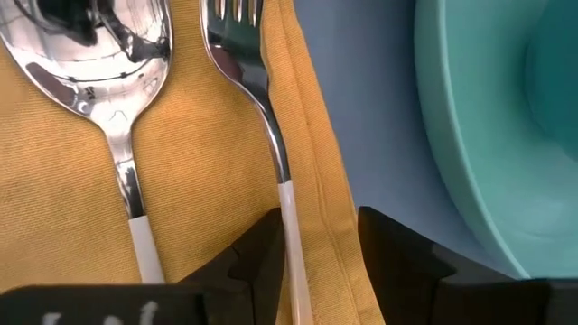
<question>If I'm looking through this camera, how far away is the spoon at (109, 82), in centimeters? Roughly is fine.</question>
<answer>9</answer>
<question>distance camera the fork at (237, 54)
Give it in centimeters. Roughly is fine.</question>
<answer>9</answer>
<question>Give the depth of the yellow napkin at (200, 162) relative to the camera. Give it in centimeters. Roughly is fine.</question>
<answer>10</answer>
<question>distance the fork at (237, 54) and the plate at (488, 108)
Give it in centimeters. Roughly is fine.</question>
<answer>11</answer>
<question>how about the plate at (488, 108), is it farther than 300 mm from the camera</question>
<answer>no</answer>
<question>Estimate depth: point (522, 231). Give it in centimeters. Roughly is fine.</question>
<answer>14</answer>
